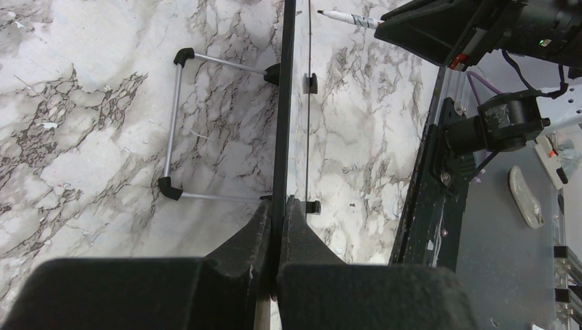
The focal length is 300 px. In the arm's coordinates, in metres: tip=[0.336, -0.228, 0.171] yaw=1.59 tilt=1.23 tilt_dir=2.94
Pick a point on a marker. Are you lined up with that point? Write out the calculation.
Marker: at (356, 20)
Spot straight below the gripper: (196, 232)
Gap right in the picture ~ 0.123 m
Gap up in the picture ~ 0.221 m
Picture right, in the arm's axes = (cos(yaw), sin(yaw)) = (cos(1.59), sin(1.59)) = (-0.019, 1.000)
Picture up, in the arm's axes = (-sin(yaw), cos(yaw)) = (-1.000, -0.019)
Move = gap right * picture right + gap up * picture up = 0.123 * (-0.019, 1.000) + 0.221 * (-1.000, -0.019) = (-0.223, 0.119) m
Target = tip + move = (0.336, -0.228) + (-0.223, 0.119) = (0.113, -0.109) m
Distance to move = sqrt((-0.223)**2 + 0.119**2) = 0.253 m
Lined up (within 0.02 m)? 0.253 >= 0.02, so no
